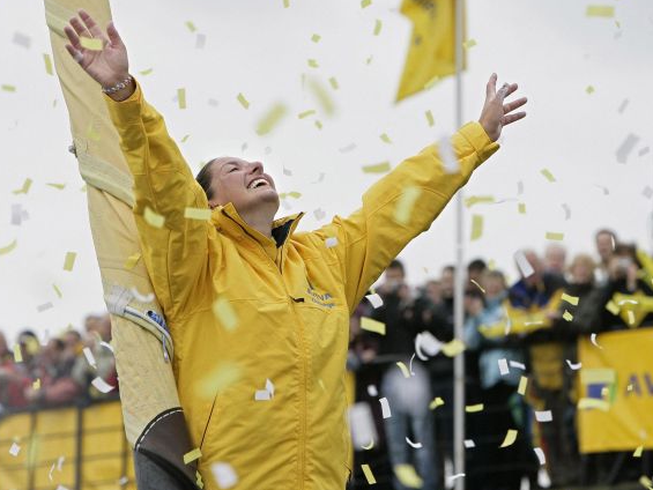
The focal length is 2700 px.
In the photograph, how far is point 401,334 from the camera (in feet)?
72.5

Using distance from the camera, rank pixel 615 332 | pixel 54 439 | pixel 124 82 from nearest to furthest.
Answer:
pixel 124 82
pixel 615 332
pixel 54 439

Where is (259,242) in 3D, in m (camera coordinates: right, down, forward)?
(-0.25, -0.01, 10.06)

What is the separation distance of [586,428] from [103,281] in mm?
10637

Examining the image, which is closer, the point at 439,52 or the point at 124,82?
the point at 124,82

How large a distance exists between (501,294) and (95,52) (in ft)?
39.9

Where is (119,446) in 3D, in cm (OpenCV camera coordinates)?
(-181, 177, 2361)

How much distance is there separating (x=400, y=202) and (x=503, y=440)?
10895 millimetres

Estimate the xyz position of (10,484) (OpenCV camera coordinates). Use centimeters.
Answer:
(-293, 223, 2503)

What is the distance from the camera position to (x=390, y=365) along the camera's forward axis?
22.3 metres

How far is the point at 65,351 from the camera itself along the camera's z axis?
24.4m

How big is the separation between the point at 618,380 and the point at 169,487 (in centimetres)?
1089

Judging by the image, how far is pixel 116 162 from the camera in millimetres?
10437

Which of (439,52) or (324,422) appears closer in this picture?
(324,422)

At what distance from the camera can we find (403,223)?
1065 cm

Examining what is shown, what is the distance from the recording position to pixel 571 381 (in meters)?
20.7

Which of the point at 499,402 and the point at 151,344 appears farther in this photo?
the point at 499,402

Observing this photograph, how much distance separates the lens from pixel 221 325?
9.62 metres

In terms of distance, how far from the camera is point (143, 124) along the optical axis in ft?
29.7

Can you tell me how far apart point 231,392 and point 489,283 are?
38.4ft

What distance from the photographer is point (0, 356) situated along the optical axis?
24.8 m

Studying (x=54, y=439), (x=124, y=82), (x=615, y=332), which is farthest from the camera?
(x=54, y=439)

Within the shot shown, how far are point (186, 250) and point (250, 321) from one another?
1.15 feet
